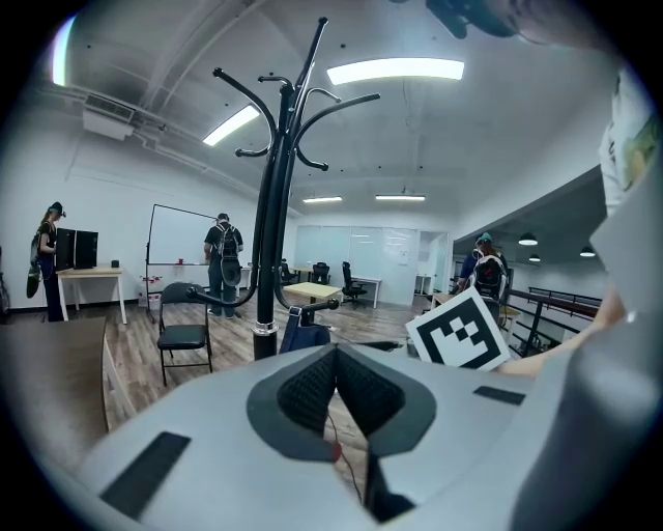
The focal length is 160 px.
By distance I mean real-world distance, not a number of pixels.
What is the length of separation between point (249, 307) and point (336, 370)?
11.178 ft

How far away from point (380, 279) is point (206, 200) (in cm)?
457.7

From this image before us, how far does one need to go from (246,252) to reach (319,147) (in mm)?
3172

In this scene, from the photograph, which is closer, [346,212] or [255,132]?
[255,132]

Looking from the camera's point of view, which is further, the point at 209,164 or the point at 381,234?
the point at 381,234

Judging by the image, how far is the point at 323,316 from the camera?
2968 millimetres

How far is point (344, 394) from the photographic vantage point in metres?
0.088

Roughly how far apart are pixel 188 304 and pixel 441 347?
3.698m

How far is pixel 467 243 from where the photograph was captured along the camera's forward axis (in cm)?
319.2

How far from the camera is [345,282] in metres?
3.710

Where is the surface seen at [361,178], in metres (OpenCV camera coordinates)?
(0.789, -2.357, 3.919)

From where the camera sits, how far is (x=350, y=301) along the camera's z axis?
4.004m

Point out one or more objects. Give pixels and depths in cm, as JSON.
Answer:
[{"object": "stand", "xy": [275, 240], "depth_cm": 26.6}]

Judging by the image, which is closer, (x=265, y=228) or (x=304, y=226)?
(x=265, y=228)

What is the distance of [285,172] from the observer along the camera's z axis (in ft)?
0.857

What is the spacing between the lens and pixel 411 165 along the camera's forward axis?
3.079 meters

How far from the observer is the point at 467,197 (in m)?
2.996

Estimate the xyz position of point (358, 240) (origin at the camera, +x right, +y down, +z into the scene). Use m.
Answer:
(0.784, -0.731, 4.494)
